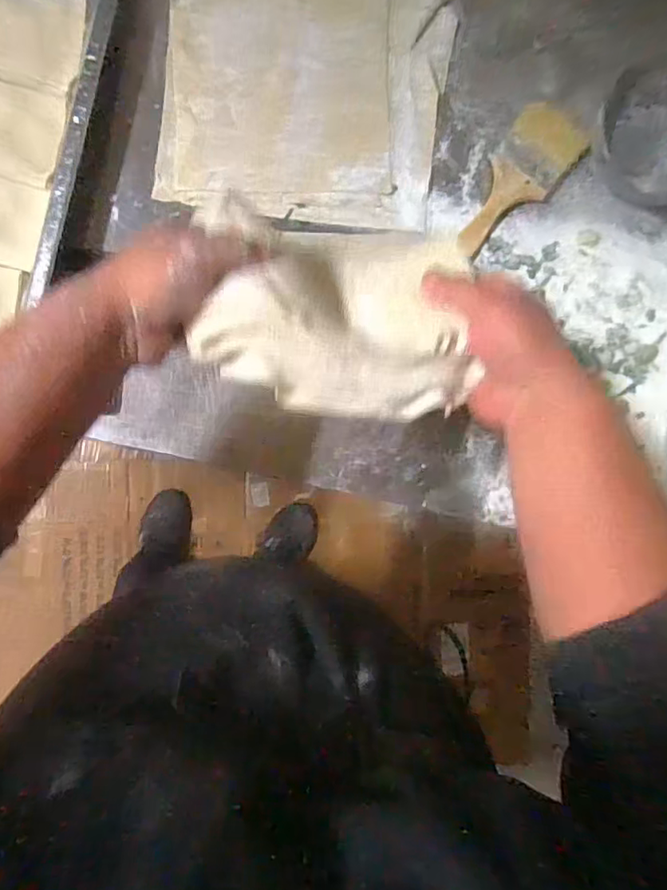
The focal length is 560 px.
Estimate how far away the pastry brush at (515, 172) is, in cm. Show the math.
Edges: (569, 115), (457, 246)
Physical size parallel to the image plane ≈ 18.3 cm
Size in pixels = √((569 − 457)² + (246 − 115)²) = 172 px
Distance = focal length × physical size ÷ size in pixels = 560 × 18.3 ÷ 172 = 59.6 cm
